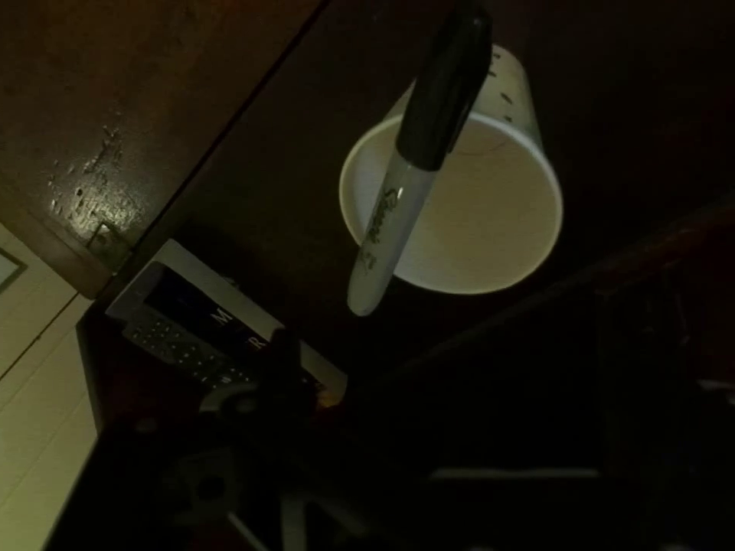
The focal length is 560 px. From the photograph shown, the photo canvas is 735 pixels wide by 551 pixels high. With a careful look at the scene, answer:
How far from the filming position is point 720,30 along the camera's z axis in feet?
0.854

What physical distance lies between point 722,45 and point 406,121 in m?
0.176

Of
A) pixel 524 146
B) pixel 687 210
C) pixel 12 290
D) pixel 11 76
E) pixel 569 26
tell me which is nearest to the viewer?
pixel 524 146

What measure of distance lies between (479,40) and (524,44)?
13.3 centimetres

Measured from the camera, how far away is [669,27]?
26.4 centimetres

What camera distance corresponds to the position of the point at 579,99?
11.59 inches

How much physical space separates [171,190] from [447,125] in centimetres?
28.0

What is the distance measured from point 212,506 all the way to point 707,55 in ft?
0.941

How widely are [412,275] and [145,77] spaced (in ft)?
0.753

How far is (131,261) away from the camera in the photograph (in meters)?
0.459

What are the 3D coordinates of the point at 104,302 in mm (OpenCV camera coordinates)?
(-235, 24, 494)

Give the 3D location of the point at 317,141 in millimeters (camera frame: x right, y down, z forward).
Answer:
(-31, -84, 349)

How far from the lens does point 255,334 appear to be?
0.436m

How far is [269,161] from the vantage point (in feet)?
1.206

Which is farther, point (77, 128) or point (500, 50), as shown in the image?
point (77, 128)

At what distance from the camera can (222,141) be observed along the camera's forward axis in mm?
367

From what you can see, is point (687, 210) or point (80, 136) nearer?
point (687, 210)

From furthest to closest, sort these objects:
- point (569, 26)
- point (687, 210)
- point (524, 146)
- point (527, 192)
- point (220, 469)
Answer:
point (687, 210) > point (569, 26) > point (527, 192) > point (524, 146) > point (220, 469)

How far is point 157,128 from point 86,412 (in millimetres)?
647

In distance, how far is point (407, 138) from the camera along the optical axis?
7.46 inches

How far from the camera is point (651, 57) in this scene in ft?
0.898

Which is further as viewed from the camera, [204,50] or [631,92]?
[204,50]

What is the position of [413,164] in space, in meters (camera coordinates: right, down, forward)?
(0.016, -0.038, 0.192)
